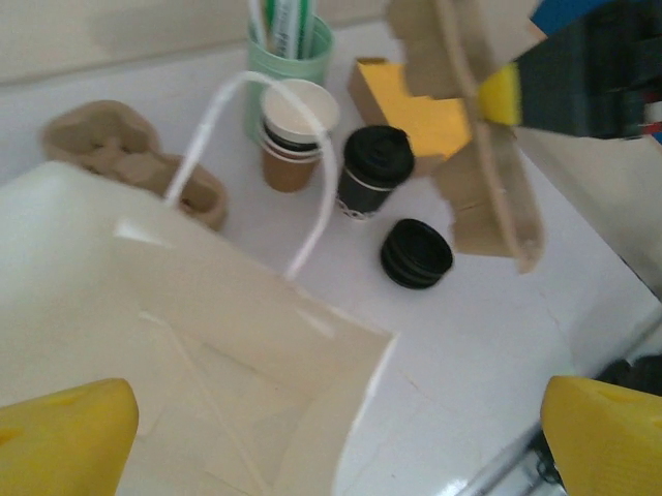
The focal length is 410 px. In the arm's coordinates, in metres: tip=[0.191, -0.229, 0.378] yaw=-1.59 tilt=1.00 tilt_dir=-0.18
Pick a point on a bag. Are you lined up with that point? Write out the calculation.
Bag: pixel (155, 341)
Spot straight below the gripper: (249, 464)
Error right in the picture ≈ -0.110 m
Error up in the picture ≈ 0.116 m
Picture right, in the arm's axes = (cos(yaw), sin(yaw)) = (cos(-1.59), sin(-1.59)) = (-0.019, -1.000)
Picture up, in the arm's axes = (-sin(yaw), cos(yaw)) = (1.000, -0.019)
Move = error right × picture right + error up × picture up = -0.110 × (-0.019, -1.000) + 0.116 × (1.000, -0.019) = (0.118, 0.108) m
Goal = tip + move = (0.191, -0.229) + (0.118, 0.108) = (0.309, -0.121) m
Length of the move = √(0.118² + 0.108²) = 0.160 m
Lined up (within 0.02 m)? 0.160 ≥ 0.02, so no
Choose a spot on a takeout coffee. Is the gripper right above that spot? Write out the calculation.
Takeout coffee: pixel (374, 171)
Spot straight below the gripper: (249, 464)
Error right in the picture ≈ 0.106 m
Error up in the picture ≈ 0.292 m
Picture right, in the arm's axes = (cos(yaw), sin(yaw)) = (cos(-1.59), sin(-1.59)) = (-0.019, -1.000)
Picture up, in the arm's axes = (-sin(yaw), cos(yaw)) = (1.000, -0.019)
Move = error right × picture right + error up × picture up = 0.106 × (-0.019, -1.000) + 0.292 × (1.000, -0.019) = (0.290, -0.112) m
Goal = tip + move = (0.191, -0.229) + (0.290, -0.112) = (0.481, -0.341) m
Length of the move = √(0.290² + (-0.112)²) = 0.311 m
Lined up (within 0.02 m)? 0.311 ≥ 0.02, so no
